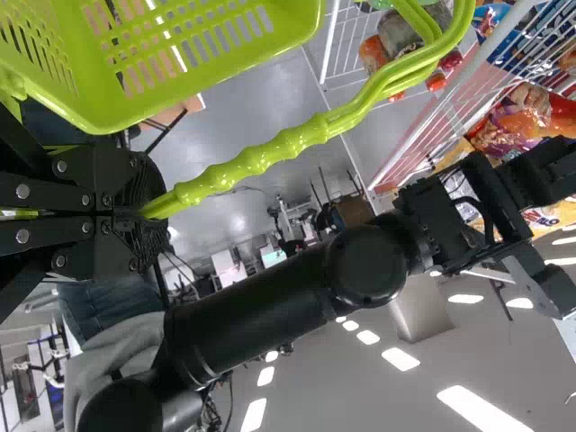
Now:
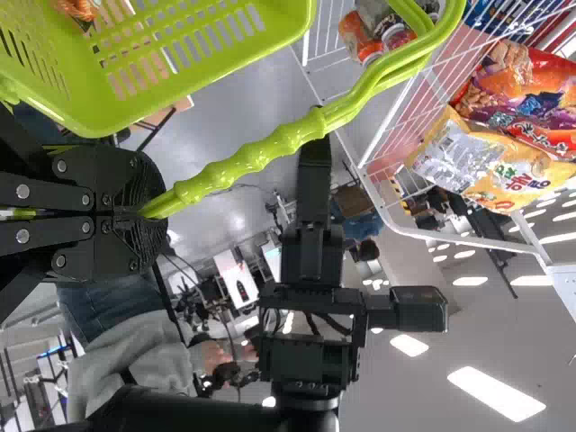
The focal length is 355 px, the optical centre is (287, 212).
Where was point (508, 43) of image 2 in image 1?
[529, 87]
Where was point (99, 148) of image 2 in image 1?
on the gripper
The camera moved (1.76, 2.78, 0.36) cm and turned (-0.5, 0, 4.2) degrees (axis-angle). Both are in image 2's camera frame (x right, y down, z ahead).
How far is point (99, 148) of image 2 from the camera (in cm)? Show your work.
Same point in image 1: it moves with the camera, so can't triangulate
Depth by eye ≈ 14.9 cm
